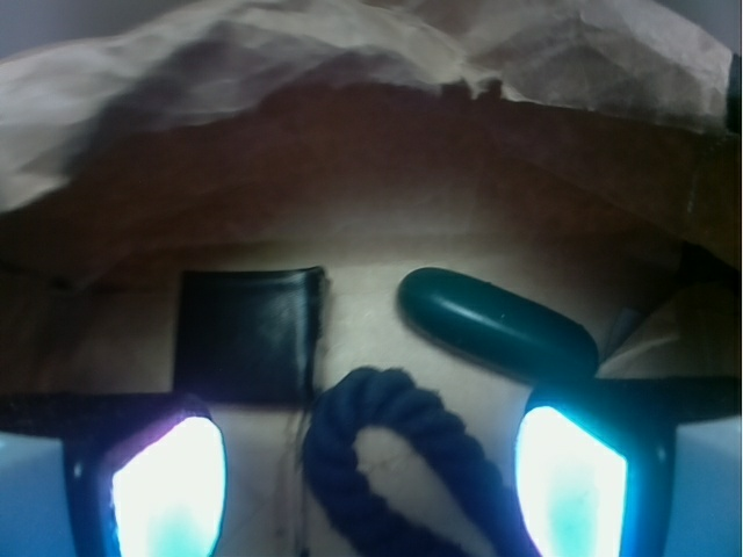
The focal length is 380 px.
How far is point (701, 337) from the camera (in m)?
0.132
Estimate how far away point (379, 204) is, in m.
0.148
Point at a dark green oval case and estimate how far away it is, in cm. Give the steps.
Position in the image: (496, 325)
Opposite edges: (400, 286), (596, 370)
Size in pixels = sqrt((596 - 400)^2 + (370 - 286)^2) = 213 px
Physical size ≈ 7.2 cm
Depth = focal length * physical size / size in pixels = 380 * 7.2 / 213 = 12.8 cm
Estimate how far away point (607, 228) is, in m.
0.144
